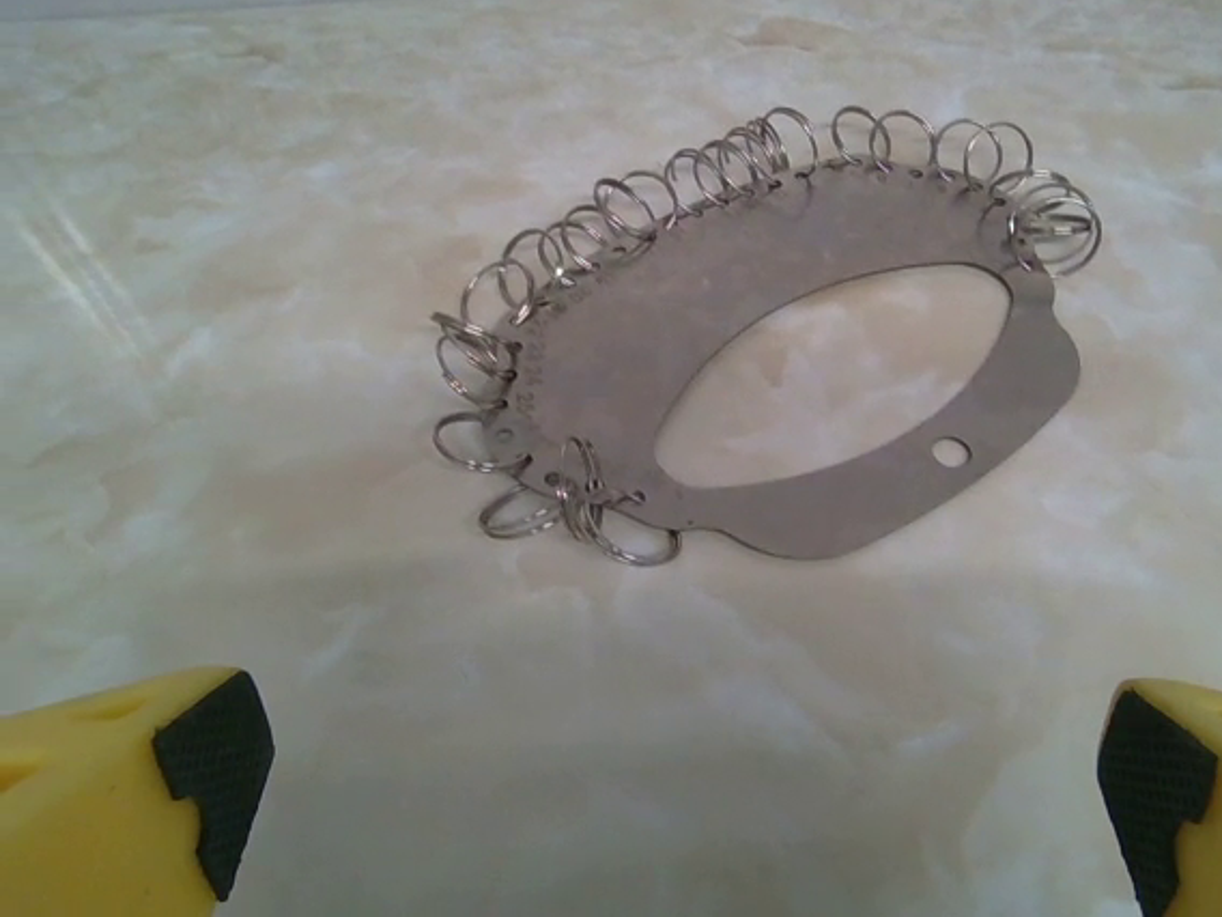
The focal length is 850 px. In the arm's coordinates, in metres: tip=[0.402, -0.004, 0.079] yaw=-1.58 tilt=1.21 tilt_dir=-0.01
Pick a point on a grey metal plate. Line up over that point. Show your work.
Grey metal plate: pixel (614, 351)
Going straight down, the gripper lands at: (678, 879)
Gap right in the picture ~ -0.018 m
Gap up in the picture ~ 0.126 m
Picture right, in the arm's axes = (cos(yaw), sin(yaw)) = (cos(-1.58), sin(-1.58)) = (-0.009, -1.000)
Picture up, in the arm's axes = (-sin(yaw), cos(yaw)) = (1.000, -0.009)
Move = gap right * picture right + gap up * picture up = -0.018 * (-0.009, -1.000) + 0.126 * (1.000, -0.009) = (0.126, 0.017) m
Goal = tip + move = (0.402, -0.004) + (0.126, 0.017) = (0.528, 0.013) m
Length of the move = sqrt(0.126**2 + 0.017**2) = 0.127 m
Lined up already (within 0.02 m)? 0.127 >= 0.02, so no
